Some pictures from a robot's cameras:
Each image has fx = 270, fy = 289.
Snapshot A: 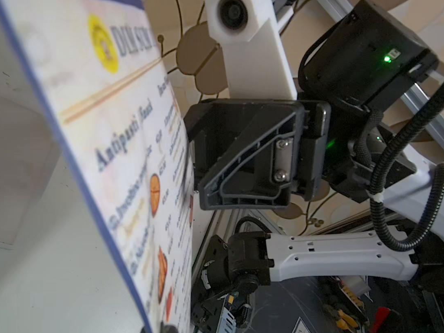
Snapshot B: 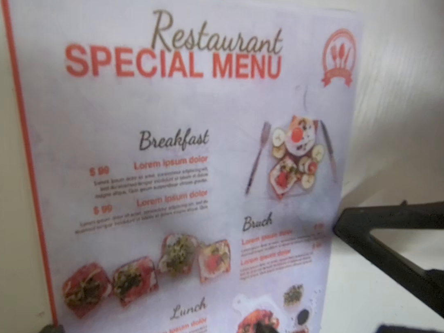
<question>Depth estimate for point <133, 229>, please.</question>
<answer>about 95 millimeters</answer>
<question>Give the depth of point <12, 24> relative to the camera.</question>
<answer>about 64 millimeters</answer>
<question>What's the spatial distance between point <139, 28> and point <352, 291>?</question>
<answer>about 183 millimeters</answer>
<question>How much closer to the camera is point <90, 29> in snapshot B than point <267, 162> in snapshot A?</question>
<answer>126 millimeters</answer>
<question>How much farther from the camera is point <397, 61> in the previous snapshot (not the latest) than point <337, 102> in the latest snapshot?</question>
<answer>101 millimeters</answer>
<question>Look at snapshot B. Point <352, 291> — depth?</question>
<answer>about 186 millimeters</answer>
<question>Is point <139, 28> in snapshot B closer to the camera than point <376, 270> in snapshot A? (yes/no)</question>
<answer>yes</answer>
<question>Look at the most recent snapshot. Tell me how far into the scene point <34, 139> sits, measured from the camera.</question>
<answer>about 71 millimeters</answer>
